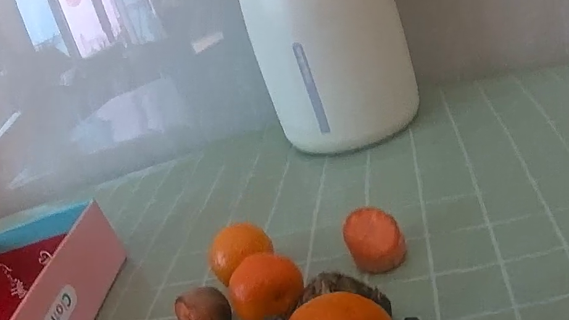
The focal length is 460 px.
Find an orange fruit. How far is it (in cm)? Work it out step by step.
Pixel: (240, 240)
Edge pixels: (210, 268), (261, 229)
Span in pixels = √((261 - 210)² + (268 - 229)²) = 64 px
True span ≈ 3.6 cm
Distance from the camera = focal length × true span / span in pixels = 460 × 3.6 / 64 = 25.9 cm
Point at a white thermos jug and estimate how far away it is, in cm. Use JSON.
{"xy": [316, 1], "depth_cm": 30.8}
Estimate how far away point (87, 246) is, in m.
0.29
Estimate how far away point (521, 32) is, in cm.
41.3
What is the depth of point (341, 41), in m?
0.32
